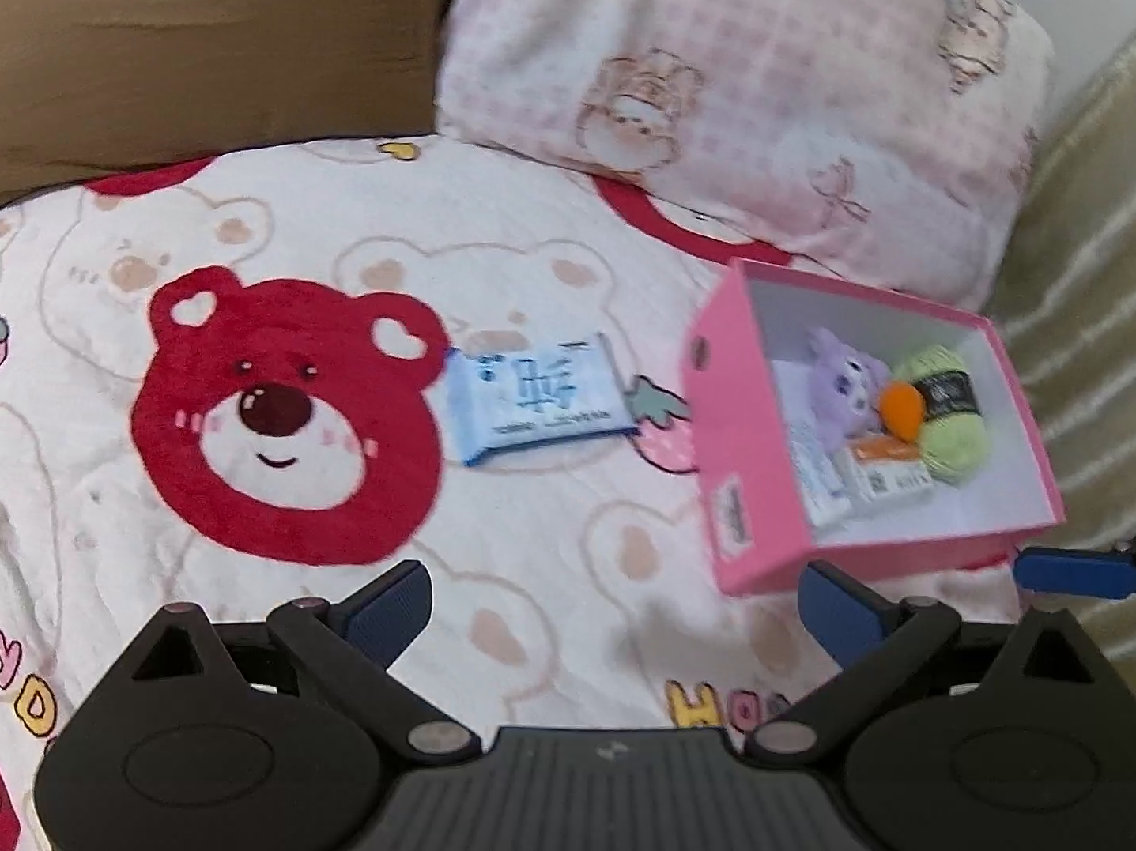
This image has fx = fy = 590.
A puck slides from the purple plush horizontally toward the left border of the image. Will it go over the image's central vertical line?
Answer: yes
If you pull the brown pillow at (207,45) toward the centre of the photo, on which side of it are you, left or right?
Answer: right
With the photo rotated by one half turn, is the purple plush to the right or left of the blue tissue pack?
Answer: left
